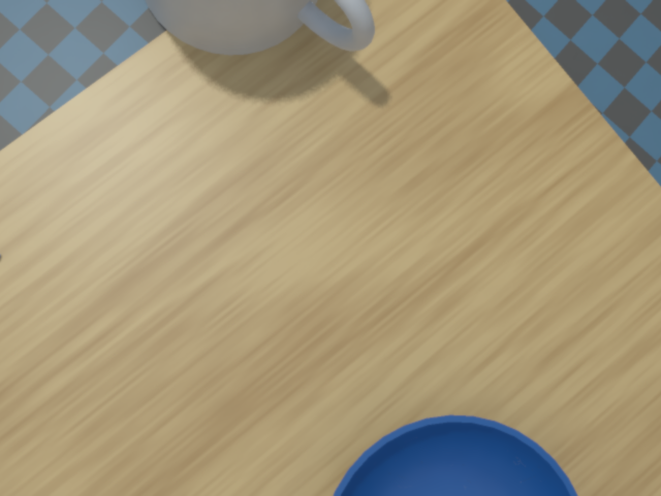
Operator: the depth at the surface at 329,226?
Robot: It's roughly 20.7 in from the lens.
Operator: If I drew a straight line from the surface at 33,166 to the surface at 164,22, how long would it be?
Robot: Roughly 3.6 in.
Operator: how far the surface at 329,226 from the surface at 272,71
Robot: ~3.2 in
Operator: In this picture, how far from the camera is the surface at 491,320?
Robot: 20.7 in from the camera.
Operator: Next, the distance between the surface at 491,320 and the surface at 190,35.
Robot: Just about 7.7 in.
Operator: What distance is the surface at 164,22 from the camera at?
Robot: It's 20.7 in away.
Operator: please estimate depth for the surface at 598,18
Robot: Maybe 21.9 in.
